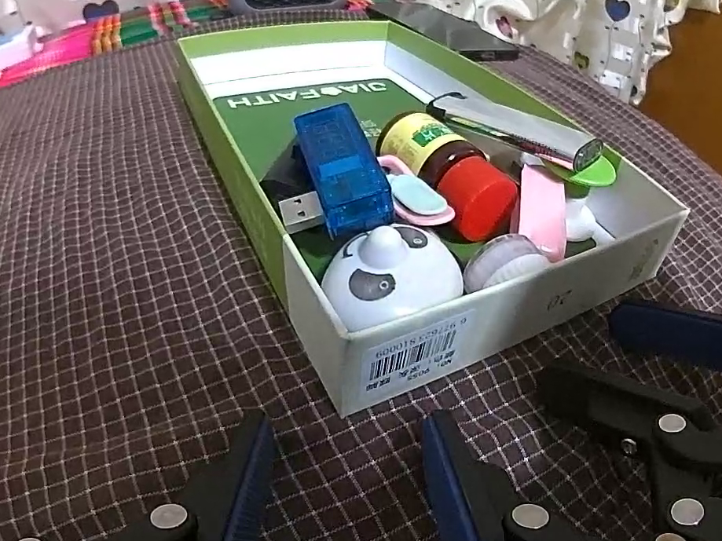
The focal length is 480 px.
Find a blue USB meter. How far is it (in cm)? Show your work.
Location: (352, 185)
Endpoints: (311, 180), (376, 158)
Apparent size = sqrt((376 - 311)^2 + (180 - 158)^2) = 69 px
Real size: about 2.2 cm
Distance from the camera = focal length * real size / apparent size = 480 * 2.2 / 69 = 15.3 cm
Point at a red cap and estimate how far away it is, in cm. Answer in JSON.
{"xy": [483, 196], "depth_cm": 15.9}
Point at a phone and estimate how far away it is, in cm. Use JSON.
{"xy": [439, 26], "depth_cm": 37.8}
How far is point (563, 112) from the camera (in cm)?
27.9
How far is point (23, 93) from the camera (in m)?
0.302
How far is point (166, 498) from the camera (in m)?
0.110
